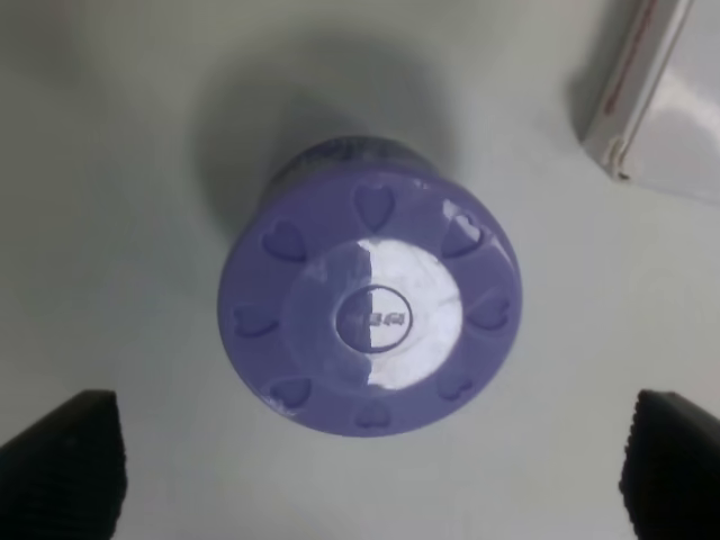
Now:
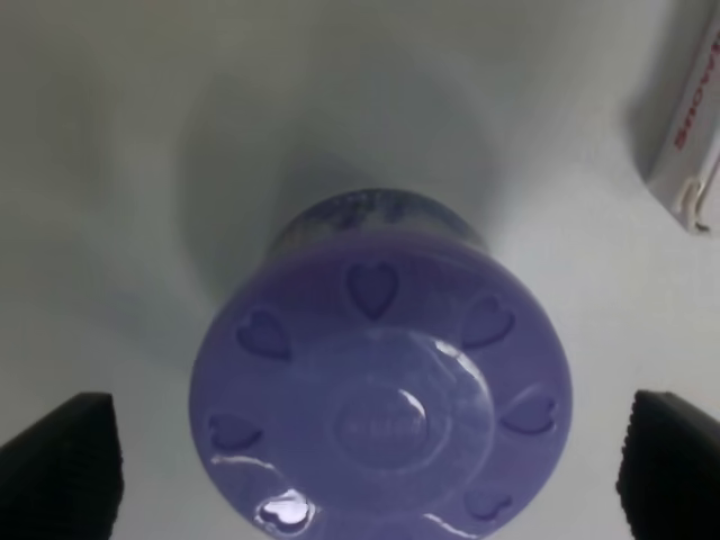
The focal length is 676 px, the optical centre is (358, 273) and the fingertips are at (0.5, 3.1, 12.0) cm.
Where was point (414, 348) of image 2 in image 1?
[404, 256]
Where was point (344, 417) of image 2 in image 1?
[345, 311]
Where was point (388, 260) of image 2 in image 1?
[388, 184]
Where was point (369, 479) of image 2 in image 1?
[361, 362]
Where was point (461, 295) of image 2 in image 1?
[443, 215]
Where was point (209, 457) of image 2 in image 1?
[232, 343]
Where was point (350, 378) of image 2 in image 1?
[352, 279]
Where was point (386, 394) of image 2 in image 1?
[379, 292]
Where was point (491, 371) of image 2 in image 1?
[461, 277]
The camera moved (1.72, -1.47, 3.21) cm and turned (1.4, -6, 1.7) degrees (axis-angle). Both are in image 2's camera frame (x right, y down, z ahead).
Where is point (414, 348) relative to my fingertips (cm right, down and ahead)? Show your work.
Match in image 1: (404, 256)
Lens distortion: small
Corrected for the turn = (404, 256) rotated by (-1.4, 6, -1.7) degrees = (476, 270)
Parallax in y = 270 - 348 = -78 px
Pixels from centre = 270 - 273 = -3 px
Depth = (focal length * move down - pixels from centre * move ahead) / parallax = (676 * (-1.47) - (-3) * 3.21) / (-78) = (-993.72 - (-9.63)) / (-78) = -984.09 / (-78) = 12.6 cm
Right of the camera = (x - centre x) * depth / focal length = (414 - 358) * 12.6 / 676 = 1.0 cm
Down from the camera = (y - centre y) * depth / focal length = (348 - 273) * 12.6 / 676 = 1.4 cm
Offset = (right, down, depth) - fingertips = (1.0, 1.4, 12.6) - (0.5, 3.1, 12.0) = (0.5, -1.7, 0.6) cm
Is that point where the fingertips would close? maybe
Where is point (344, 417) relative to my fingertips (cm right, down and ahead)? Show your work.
Match in image 1: (345, 311)
Lens distortion: small
Corrected for the turn = (345, 311) rotated by (-1.4, 6, -1.7) degrees = (417, 327)
Parallax in y = 327 - 417 = -90 px
Pixels from centre = 327 - 273 = 54 px
Depth = (focal length * move down - pixels from centre * move ahead) / parallax = (676 * (-1.47) - 54 * 3.21) / (-90) = (-993.72 - 173.34) / (-90) = -1167.06 / (-90) = 13.0 cm
Right of the camera = (x - centre x) * depth / focal length = (344 - 358) * 13.0 / 676 = -0.3 cm
Down from the camera = (y - centre y) * depth / focal length = (417 - 273) * 13.0 / 676 = 2.8 cm
Offset = (right, down, depth) - fingertips = (-0.3, 2.8, 13.0) - (0.5, 3.1, 12.0) = (-0.8, -0.3, 1.0) cm
Is that point where the fingertips would close? maybe
